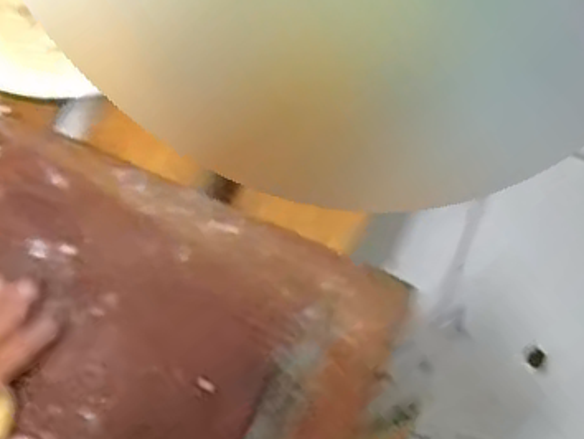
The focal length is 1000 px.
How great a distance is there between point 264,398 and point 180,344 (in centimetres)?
6.3

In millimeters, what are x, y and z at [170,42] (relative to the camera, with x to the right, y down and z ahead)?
(-91, -131, 759)

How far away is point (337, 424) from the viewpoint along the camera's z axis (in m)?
0.595

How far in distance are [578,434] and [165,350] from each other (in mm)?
667

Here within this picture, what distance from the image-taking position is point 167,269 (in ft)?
2.063

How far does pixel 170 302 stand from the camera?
0.621 meters

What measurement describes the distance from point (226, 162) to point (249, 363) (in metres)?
0.256

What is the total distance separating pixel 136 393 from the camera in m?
0.596

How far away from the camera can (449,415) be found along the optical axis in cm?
110.6

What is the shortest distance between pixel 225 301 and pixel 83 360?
0.095 m

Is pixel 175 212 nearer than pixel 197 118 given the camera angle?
Yes

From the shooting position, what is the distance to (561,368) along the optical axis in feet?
3.777

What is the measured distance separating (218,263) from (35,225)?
0.120 metres

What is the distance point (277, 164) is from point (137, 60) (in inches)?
6.04

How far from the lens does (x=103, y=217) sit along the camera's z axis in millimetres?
637

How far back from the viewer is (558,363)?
115.3 centimetres

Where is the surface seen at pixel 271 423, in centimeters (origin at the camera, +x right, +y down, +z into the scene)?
(-1.2, 12.2, 58.8)

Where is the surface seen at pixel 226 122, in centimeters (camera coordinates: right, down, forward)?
(-5.2, -7.6, 80.5)

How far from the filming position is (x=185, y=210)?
2.121 ft
